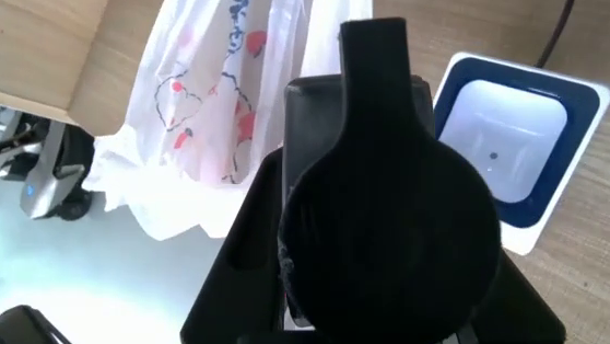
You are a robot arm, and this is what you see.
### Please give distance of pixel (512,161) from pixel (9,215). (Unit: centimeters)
270.8 cm

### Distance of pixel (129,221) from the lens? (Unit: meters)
1.619 m

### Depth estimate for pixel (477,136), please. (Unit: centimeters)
22.6 cm

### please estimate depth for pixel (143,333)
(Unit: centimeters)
144.6 cm

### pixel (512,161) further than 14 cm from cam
yes

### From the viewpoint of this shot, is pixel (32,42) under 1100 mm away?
yes

